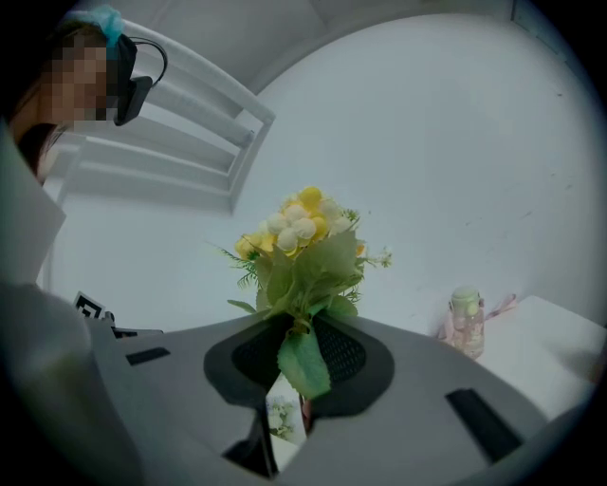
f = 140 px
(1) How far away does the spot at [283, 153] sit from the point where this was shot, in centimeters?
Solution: I'd say 66.4 cm.
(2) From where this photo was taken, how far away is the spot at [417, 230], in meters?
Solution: 0.371 m, roughly.
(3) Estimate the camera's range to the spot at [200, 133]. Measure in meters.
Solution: It's 0.651 m away.
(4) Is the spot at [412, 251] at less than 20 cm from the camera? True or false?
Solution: False.
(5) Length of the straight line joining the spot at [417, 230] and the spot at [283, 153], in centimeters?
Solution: My estimate is 68.1 cm.
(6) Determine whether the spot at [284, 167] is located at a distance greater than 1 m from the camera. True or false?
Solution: False.
